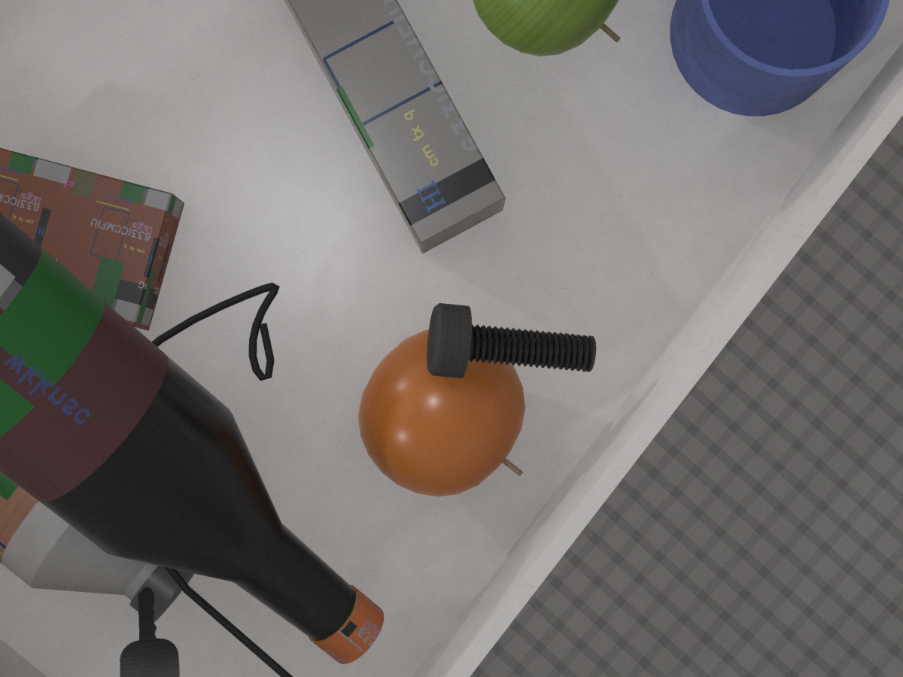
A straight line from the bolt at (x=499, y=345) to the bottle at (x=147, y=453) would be 0.149 m long.
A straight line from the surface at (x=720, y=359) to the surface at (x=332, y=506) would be 0.197 m long.
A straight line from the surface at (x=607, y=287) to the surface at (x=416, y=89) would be 0.131 m long.
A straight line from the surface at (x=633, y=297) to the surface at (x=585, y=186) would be 0.058 m long.
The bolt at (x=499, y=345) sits 0.586 m from the camera.
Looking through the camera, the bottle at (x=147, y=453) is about 0.539 m away.
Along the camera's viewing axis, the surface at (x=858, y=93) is 0.678 m out.
